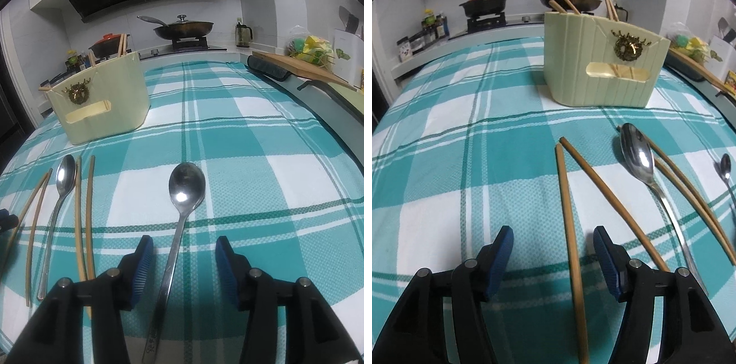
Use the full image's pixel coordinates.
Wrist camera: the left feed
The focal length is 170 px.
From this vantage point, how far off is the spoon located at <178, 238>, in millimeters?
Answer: It's roughly 136 mm from the lens.
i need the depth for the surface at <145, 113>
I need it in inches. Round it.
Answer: The depth is 11 in.
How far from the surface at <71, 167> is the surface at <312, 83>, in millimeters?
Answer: Roughly 429 mm in a straight line.
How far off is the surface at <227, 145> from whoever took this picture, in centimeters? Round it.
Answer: It's about 21 cm away.
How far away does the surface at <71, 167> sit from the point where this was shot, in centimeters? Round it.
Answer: Maybe 20 cm.
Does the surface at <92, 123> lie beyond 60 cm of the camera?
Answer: no
